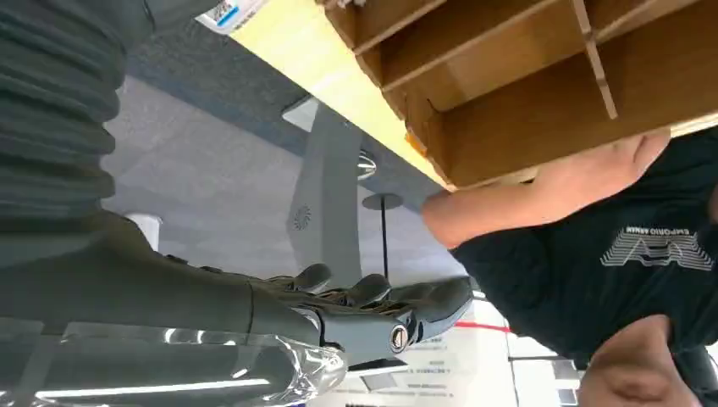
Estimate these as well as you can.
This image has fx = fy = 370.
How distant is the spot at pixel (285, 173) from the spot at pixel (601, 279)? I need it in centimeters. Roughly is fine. The distance is about 186 cm.
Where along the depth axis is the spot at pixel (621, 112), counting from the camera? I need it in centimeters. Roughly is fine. It's 19 cm away.
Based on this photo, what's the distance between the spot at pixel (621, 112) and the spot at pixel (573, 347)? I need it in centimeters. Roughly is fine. It comes to 64 cm.
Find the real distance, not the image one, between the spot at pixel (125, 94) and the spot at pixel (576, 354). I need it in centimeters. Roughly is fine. roughly 175 cm
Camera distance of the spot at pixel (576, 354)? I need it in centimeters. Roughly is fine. It's about 69 cm away.
